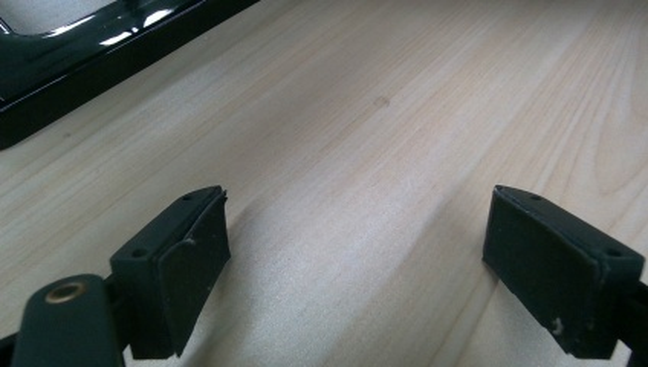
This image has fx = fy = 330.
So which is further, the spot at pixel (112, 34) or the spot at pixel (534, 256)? spot at pixel (112, 34)
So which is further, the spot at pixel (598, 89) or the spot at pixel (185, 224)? spot at pixel (598, 89)
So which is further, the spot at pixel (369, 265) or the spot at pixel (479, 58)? spot at pixel (479, 58)
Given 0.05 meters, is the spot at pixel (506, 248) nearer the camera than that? no
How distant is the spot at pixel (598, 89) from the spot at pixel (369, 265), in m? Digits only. 0.12
